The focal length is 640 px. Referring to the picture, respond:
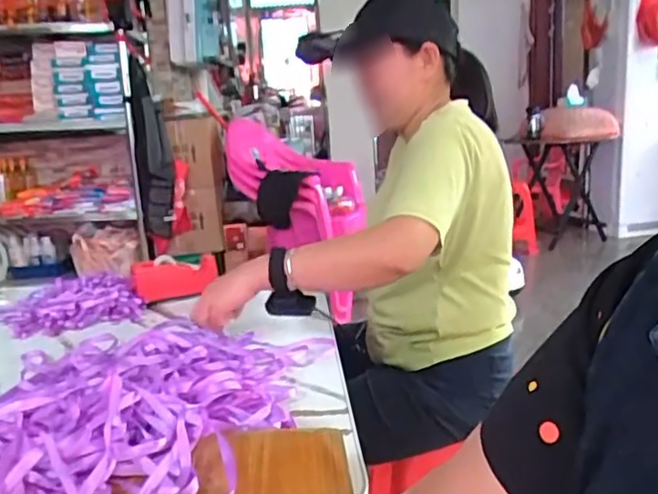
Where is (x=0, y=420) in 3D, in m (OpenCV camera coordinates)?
(-0.295, 0.156, 0.571)

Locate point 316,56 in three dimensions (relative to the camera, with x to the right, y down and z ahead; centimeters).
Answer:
(-2.1, -33.1, 110.7)

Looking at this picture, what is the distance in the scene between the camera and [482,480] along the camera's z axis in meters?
0.322

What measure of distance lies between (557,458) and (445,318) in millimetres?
784

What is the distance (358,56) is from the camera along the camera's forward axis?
1.142 meters

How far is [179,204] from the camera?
9.403 ft

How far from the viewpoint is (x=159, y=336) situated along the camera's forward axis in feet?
2.725

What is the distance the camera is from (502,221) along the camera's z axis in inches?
42.30

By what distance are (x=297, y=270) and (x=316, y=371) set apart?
142 millimetres

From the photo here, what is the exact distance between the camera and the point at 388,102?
3.584 feet

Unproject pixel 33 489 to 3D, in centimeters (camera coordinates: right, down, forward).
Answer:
(-22.6, 18.6, 48.6)

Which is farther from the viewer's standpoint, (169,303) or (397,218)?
(169,303)

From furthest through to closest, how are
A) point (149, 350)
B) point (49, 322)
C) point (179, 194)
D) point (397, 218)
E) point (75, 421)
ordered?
point (179, 194) → point (49, 322) → point (397, 218) → point (149, 350) → point (75, 421)

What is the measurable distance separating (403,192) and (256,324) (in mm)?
322

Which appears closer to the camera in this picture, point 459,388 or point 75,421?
point 75,421

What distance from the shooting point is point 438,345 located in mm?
1082

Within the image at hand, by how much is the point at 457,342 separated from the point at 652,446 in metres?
0.868

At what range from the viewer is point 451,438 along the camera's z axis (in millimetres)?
1108

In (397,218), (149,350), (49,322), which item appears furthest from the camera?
(49,322)

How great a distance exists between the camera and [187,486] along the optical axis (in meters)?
0.492

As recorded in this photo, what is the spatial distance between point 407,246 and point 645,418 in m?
0.651

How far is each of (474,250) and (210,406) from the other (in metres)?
0.584
